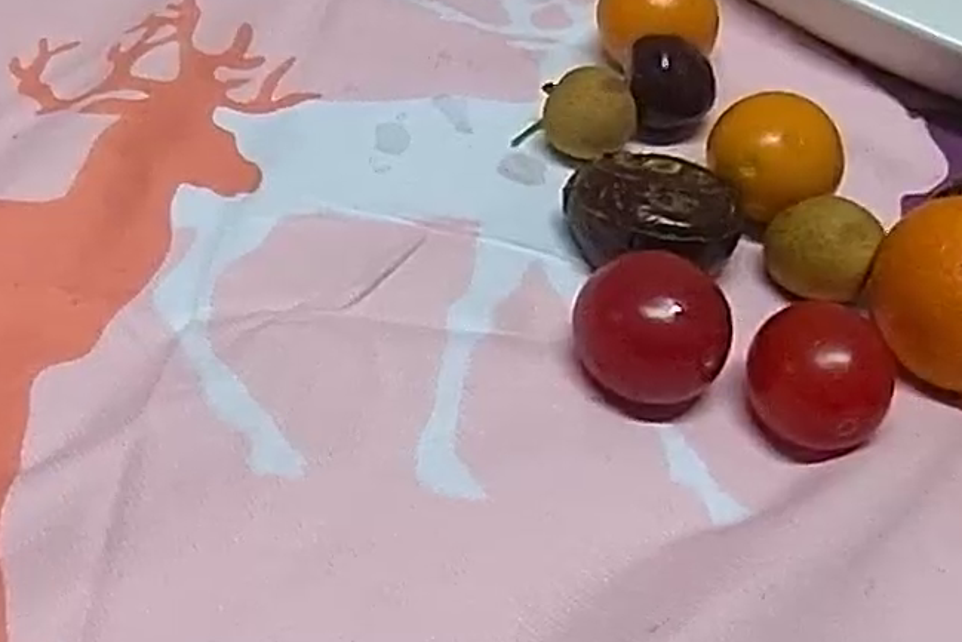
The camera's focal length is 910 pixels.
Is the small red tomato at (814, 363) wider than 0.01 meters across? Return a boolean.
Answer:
true
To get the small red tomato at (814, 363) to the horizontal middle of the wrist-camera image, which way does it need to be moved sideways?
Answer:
left
